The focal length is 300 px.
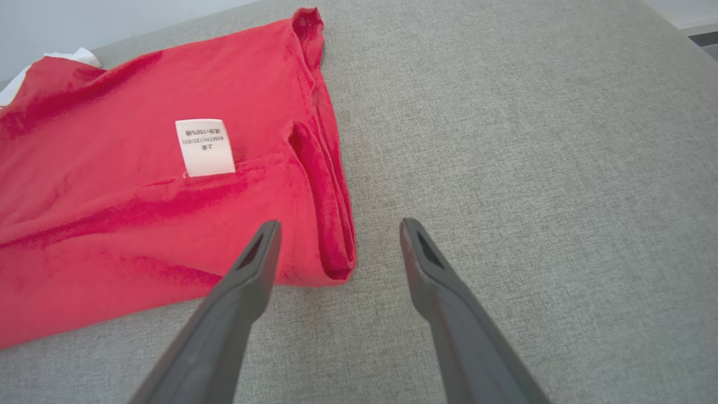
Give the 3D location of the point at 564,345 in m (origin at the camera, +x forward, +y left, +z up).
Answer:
(0.133, -0.095, -0.066)

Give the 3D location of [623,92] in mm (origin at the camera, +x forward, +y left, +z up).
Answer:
(200, -177, 73)

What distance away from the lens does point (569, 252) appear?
15.1 cm

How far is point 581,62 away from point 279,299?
260mm

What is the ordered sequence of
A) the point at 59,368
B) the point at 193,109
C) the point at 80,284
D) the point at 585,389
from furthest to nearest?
the point at 193,109 → the point at 80,284 → the point at 59,368 → the point at 585,389

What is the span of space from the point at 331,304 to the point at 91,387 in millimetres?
137

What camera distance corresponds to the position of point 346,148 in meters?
0.192

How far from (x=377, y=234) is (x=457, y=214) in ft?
0.149

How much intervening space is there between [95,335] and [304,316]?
12.0 centimetres

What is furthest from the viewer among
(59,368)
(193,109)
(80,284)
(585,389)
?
(193,109)

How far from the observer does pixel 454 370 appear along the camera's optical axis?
66 millimetres

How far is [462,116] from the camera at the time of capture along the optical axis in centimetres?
19.7

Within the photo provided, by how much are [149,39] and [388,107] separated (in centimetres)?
28.6

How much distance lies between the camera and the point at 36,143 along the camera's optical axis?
228 mm

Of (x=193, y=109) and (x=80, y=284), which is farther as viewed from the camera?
(x=193, y=109)

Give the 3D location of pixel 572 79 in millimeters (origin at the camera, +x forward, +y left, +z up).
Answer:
(209, -147, 85)

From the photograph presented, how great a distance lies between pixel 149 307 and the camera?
160 millimetres

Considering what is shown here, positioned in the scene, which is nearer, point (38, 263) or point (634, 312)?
point (634, 312)

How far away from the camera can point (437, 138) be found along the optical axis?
19.0 centimetres

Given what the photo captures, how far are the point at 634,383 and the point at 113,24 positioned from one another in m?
0.707

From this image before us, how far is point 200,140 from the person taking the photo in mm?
170

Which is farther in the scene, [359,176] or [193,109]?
[193,109]

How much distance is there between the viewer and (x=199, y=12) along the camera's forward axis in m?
0.466
